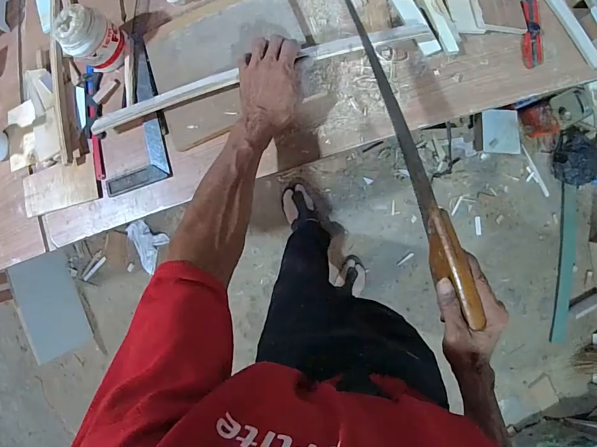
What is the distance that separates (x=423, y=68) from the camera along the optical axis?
52.3 centimetres

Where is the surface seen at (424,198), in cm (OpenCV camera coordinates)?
(14.1, -2.8, 42.0)

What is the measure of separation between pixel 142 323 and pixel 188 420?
122 mm

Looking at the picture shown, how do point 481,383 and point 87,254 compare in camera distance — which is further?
point 87,254

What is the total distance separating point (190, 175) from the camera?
1.852 feet

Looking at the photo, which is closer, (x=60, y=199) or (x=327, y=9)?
(x=327, y=9)

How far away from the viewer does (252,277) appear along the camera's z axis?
53.39 inches

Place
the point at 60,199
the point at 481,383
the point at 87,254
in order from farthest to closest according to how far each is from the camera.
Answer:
the point at 87,254 > the point at 60,199 > the point at 481,383

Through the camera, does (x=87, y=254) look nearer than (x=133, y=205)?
No

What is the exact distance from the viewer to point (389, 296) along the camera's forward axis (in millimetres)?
1297

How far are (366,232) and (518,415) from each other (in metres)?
1.041

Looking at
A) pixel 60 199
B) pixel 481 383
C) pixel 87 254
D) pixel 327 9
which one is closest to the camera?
pixel 481 383

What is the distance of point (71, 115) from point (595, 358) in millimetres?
1945

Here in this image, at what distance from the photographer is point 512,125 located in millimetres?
1166

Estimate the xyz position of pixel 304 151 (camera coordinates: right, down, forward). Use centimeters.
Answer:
(0.8, -10.2, 54.8)

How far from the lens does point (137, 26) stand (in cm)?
55.7

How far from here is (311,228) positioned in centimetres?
114.6

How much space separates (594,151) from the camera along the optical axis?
1.158m

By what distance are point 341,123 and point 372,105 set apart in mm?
52

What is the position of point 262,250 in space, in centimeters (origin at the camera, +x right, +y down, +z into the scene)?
(-12.1, 9.1, 132.6)

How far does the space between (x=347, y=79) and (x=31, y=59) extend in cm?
61.8

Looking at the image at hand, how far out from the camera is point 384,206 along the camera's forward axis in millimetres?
1277

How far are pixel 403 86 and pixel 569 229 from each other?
1.149 meters
